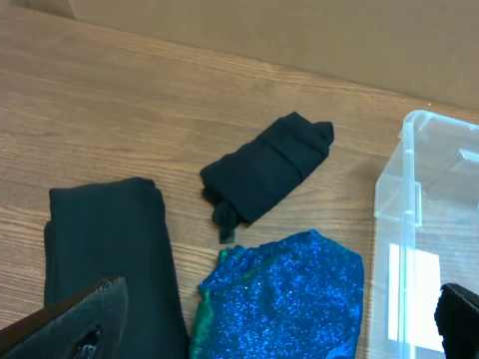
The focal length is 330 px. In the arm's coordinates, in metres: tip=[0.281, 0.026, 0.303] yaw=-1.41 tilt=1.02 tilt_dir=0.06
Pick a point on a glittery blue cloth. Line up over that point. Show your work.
Glittery blue cloth: at (282, 288)
Where the gripper would land: (232, 356)
Gap right in the picture ≈ 0.043 m
Gap up in the picture ≈ 0.060 m
Picture right, in the arm's axes = (cos(yaw), sin(yaw)) = (cos(-1.41), sin(-1.41)) = (0.160, -0.987)
Picture up, in the arm's axes = (-sin(yaw), cos(yaw)) = (0.987, 0.160)
Move = gap right · picture right + gap up · picture up = 0.043 · (0.160, -0.987) + 0.060 · (0.987, 0.160) = (0.066, -0.033) m
New position = tip + move = (0.281, 0.026) + (0.066, -0.033) = (0.347, -0.007) m
Length of the move = √(0.066² + (-0.033)²) = 0.074 m
Lined up before the move (within 0.02 m)? 0.074 ≥ 0.02, so no
